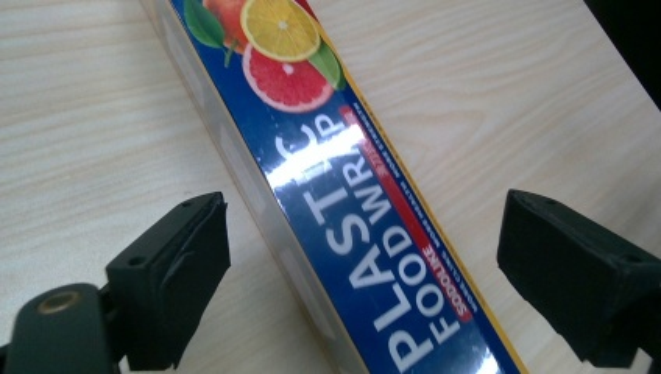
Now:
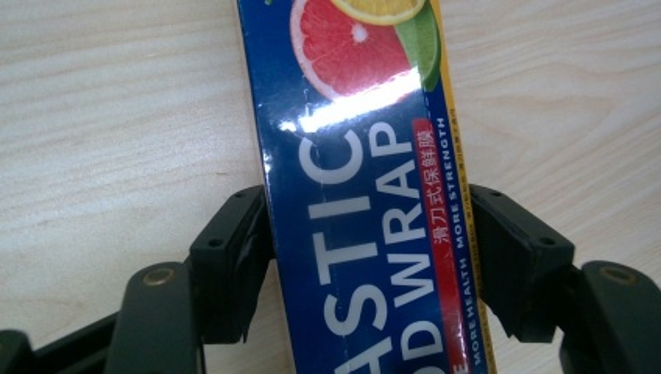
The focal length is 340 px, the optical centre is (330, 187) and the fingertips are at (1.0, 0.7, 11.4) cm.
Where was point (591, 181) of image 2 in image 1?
[483, 170]
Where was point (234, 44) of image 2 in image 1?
[188, 96]
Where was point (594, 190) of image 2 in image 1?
[488, 176]
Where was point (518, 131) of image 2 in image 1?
[418, 139]
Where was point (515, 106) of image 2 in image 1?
[412, 122]
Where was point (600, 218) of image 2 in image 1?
[498, 197]
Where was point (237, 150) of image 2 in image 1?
[199, 173]
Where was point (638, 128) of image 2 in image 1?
[508, 128]
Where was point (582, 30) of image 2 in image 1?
[449, 66]
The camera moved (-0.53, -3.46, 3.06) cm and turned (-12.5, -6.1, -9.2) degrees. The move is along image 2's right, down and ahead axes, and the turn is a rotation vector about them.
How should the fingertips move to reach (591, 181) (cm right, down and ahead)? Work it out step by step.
Match in image 1: (483, 170)
Lens distortion: small
With the camera's turn undone = (483, 170) rotated by (12.5, 6.1, 9.2) degrees = (541, 121)
Shift in y = 121 − 181 = -60 px
Pixels from centre = 121 − 187 = -66 px
Depth = (focal length × move down − pixels from centre × move ahead) / shift = (340 × (-3.46) − (-66) × 3.06) / (-60) = (-1176.4 − (-201.96)) / (-60) = -974.44 / (-60) = 16.2 cm
Right of the camera ≈ 12.6 cm
Down from the camera ≈ -0.3 cm
Offset = (right, down, depth) − fingertips = (12.6, -0.3, 16.2) − (1.0, 0.7, 11.4) = (11.6, -1.0, 4.8) cm
Would closing now pinch that exact spot? no
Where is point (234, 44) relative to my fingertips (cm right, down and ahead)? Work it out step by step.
Match in image 1: (188, 96)
Lens distortion: small
With the camera's turn undone = (188, 96) rotated by (12.5, 6.1, 9.2) degrees = (241, -5)
Shift in y = -5 − 44 = -49 px
Pixels from centre = -5 − 187 = -192 px
Depth = (focal length × move down − pixels from centre × move ahead) / shift = (340 × (-3.46) − (-192) × 3.06) / (-49) = (-1176.4 − (-587.52)) / (-49) = -588.88 / (-49) = 12.0 cm
Right of the camera = (x − centre x) × depth / focal length = (234 − 330) × 12.0 / 340 = -3.4 cm
Down from the camera = (y − centre y) × depth / focal length = (44 − 187) × 12.0 / 340 = -5.0 cm
Offset = (right, down, depth) − fingertips = (-3.4, -5.0, 12.0) − (1.0, 0.7, 11.4) = (-4.4, -5.7, 0.6) cm
Would closing now pinch that exact spot? no
